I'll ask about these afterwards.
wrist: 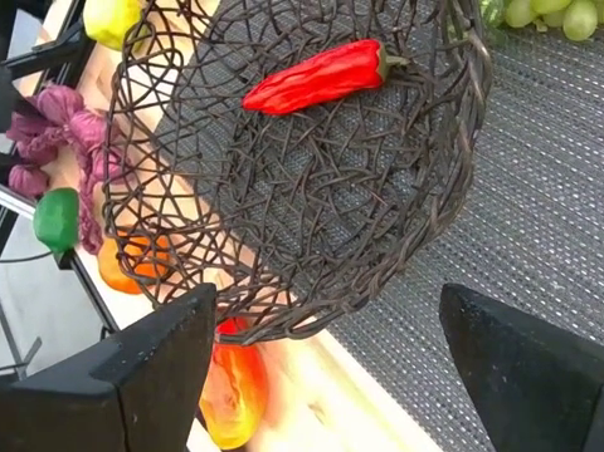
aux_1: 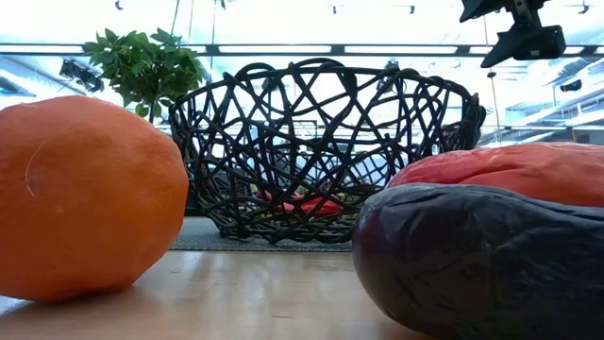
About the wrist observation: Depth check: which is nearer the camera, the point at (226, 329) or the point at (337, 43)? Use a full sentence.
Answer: When the point at (226, 329) and the point at (337, 43) are compared by distance to the camera, the closer is the point at (226, 329).
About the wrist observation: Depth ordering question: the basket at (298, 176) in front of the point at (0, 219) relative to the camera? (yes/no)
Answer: Yes.
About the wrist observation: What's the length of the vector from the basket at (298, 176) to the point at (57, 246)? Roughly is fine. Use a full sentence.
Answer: The real-world distance between the basket at (298, 176) and the point at (57, 246) is approximately 37 centimeters.
